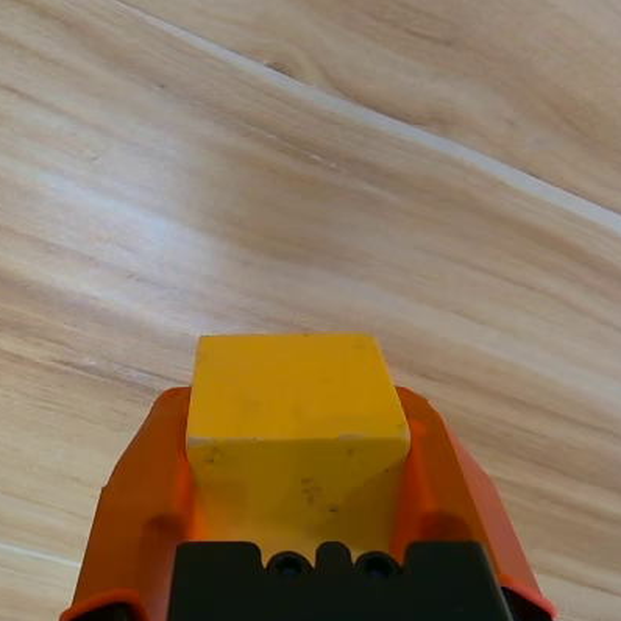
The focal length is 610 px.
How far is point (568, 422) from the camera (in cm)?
25.4
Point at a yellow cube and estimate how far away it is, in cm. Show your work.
Location: (297, 420)
Opposite edges: (187, 448), (407, 444)
Apparent size = sqrt((407 - 187)^2 + (448 - 444)^2) = 220 px
Real size: about 4.1 cm
Depth = focal length * real size / apparent size = 610 * 4.1 / 220 = 11.4 cm
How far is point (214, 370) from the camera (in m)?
0.13
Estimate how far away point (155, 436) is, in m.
0.12
